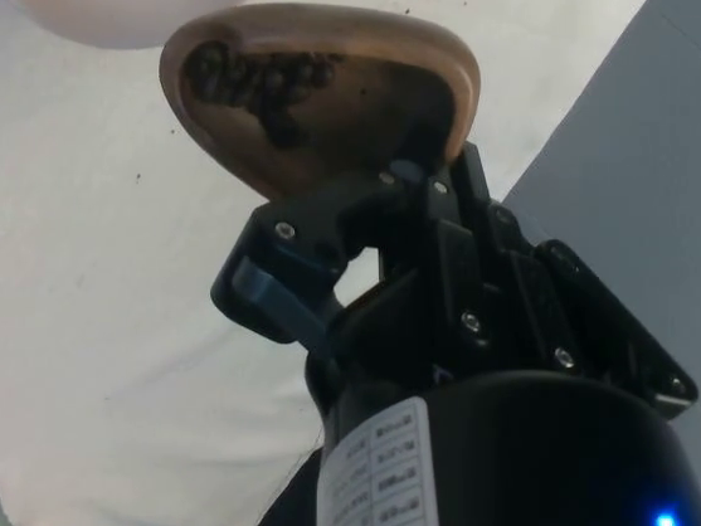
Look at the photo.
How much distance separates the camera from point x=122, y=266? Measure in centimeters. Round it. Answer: 48 cm
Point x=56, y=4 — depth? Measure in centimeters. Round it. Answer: 28 cm
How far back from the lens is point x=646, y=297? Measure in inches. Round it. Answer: 49 in
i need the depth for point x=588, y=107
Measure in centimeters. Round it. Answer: 126 cm
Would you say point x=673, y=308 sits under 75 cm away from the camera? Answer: no
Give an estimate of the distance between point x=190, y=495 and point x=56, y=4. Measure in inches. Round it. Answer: 27 in
